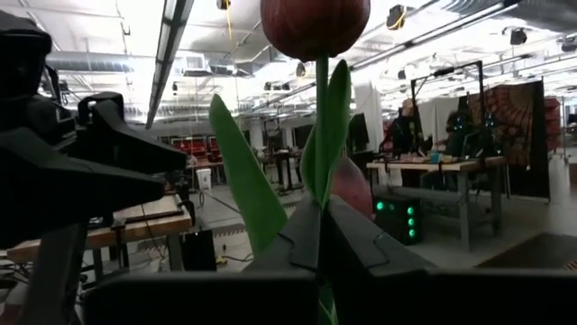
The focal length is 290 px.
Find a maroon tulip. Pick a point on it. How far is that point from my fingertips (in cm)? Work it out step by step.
Where the fingertips would meet: pixel (315, 209), depth ≈ 10.9 cm
Maroon tulip: pixel (315, 23), depth ≈ 9.3 cm
Forward = object depth - fingertip depth = 9.3 - 10.9 = -1.6 cm
Right of the fingertips ≈ -0.2 cm
Down from the fingertips ≈ -6.3 cm
Distance = √(forward² + right² + down²) = √((-1.6)² + (-0.2)² + (-6.3)²) = 6.5 cm
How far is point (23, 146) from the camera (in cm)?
15.2
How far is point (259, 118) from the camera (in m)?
5.391
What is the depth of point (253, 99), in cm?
534.8
